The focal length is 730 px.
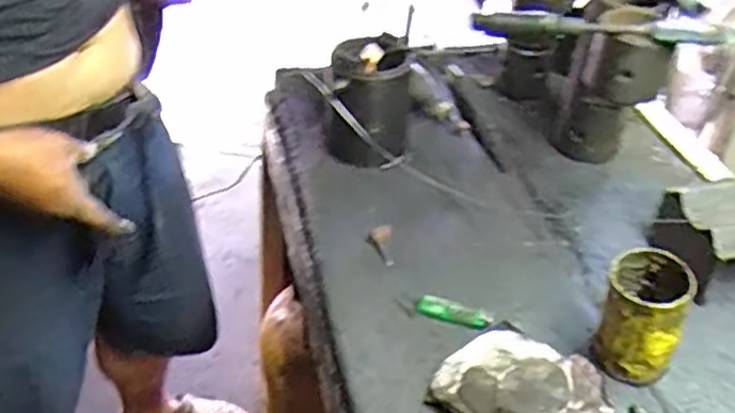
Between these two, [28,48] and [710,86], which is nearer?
[28,48]

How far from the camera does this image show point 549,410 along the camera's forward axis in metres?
0.68

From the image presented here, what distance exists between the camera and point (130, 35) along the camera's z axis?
835 millimetres

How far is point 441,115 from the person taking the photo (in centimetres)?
106.8

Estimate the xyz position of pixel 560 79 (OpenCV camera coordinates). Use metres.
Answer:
(0.296, -0.195, 1.116)

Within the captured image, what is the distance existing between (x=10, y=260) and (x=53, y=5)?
295mm

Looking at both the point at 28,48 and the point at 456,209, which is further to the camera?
the point at 456,209

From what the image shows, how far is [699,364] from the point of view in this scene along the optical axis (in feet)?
2.42

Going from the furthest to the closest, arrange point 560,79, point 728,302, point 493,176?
point 560,79 → point 493,176 → point 728,302

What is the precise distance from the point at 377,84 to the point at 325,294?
28.9cm

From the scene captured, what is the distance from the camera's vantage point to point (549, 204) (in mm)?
930

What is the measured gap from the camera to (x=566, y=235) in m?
0.88

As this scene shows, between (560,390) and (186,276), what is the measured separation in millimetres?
590

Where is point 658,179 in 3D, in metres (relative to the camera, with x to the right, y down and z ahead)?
(0.395, -0.036, 0.987)

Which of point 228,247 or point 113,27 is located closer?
point 113,27

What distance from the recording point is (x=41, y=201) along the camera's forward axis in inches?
28.19

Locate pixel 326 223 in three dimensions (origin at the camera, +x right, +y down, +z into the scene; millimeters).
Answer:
(-50, 21, 910)

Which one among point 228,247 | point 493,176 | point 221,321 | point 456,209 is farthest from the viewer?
point 228,247

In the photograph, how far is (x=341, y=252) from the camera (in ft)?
2.85

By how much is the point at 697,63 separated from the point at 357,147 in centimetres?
170.7

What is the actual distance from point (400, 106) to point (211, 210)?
54.72 inches

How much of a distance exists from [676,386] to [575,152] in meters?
0.39

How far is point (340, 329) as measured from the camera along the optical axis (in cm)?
75.9
